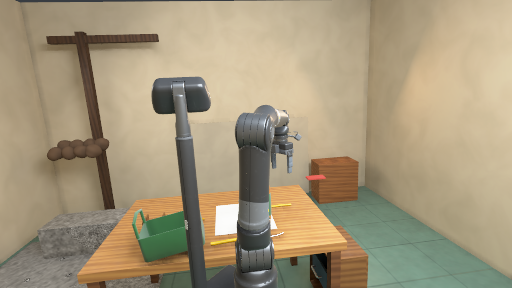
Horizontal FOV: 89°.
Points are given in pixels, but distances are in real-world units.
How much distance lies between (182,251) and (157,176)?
8.466 ft

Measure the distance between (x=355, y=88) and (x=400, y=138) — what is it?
3.311 feet

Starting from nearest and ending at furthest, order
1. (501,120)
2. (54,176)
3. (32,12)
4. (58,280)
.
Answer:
(501,120) < (58,280) < (32,12) < (54,176)

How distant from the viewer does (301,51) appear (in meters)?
3.602

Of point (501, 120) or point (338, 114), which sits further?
point (338, 114)

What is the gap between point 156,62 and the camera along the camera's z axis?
3.385m

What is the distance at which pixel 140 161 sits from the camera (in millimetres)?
3592

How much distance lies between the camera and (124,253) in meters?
1.357

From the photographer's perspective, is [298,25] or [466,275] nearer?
[466,275]

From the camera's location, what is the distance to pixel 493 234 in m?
2.149

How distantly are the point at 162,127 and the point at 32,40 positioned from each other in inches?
71.12

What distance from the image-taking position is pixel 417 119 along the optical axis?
289.4cm

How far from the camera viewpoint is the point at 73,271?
2.380 m

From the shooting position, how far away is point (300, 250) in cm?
133.8

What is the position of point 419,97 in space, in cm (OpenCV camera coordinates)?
(178.0, -50.6, 284.1)

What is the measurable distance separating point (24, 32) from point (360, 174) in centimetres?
484.0

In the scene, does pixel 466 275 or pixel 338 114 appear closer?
pixel 466 275

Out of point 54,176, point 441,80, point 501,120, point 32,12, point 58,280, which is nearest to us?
point 501,120

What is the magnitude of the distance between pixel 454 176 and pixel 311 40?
2.345 m

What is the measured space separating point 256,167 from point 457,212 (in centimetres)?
264.8

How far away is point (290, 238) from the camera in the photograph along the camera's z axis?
1418mm

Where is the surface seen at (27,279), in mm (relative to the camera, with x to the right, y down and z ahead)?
(-1995, 1183, 2279)

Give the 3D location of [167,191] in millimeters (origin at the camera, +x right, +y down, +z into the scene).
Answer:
(-1261, 677, 3719)
